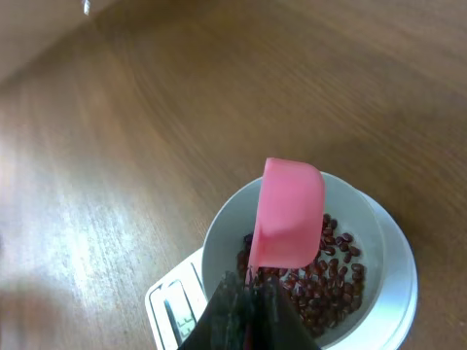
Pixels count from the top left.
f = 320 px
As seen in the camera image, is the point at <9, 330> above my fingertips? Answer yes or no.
no
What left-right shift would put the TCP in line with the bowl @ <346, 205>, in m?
right: 0.063 meters
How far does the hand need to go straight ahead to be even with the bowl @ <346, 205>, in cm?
12.3 centimeters
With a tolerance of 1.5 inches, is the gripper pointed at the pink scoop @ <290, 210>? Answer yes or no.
yes
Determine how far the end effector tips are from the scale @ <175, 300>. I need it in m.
0.216 meters
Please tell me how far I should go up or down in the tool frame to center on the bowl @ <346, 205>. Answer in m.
down: 0.041 meters
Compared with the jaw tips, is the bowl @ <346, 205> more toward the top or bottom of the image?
top
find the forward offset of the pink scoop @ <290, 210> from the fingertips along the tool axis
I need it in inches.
0.8 inches
